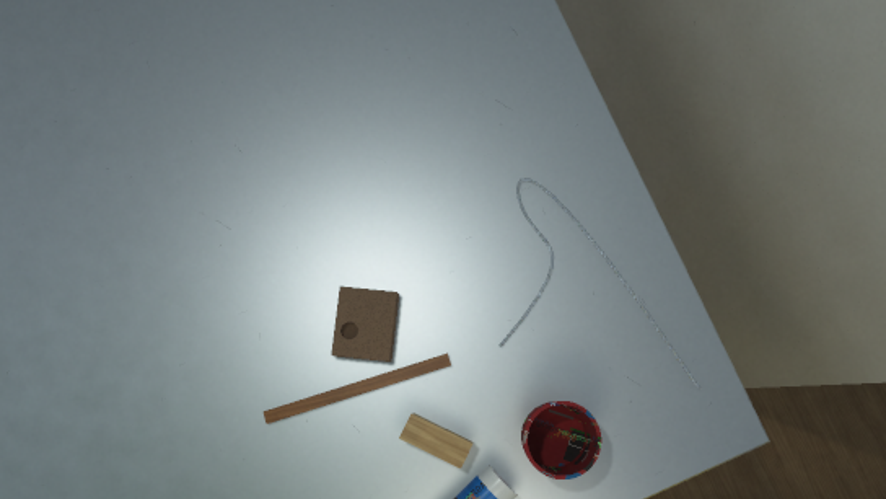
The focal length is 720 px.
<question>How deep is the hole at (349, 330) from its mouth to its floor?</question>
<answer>about 10 millimetres</answer>
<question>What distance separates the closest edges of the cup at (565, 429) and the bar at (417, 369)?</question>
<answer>about 94 millimetres</answer>
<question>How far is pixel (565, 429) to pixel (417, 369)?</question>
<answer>about 166 millimetres</answer>
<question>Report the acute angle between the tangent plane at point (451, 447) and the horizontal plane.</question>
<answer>about 1 degree</answer>
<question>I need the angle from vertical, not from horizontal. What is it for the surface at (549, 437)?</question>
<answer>about 90 degrees</answer>
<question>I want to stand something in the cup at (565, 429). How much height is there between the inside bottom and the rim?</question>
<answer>about 73 millimetres</answer>
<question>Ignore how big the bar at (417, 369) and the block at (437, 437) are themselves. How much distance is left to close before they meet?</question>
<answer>about 35 millimetres</answer>
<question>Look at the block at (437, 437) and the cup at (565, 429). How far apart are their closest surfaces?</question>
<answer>about 48 millimetres</answer>
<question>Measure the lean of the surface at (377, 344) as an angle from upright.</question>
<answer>about 90 degrees</answer>
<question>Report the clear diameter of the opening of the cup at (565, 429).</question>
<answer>about 65 millimetres</answer>
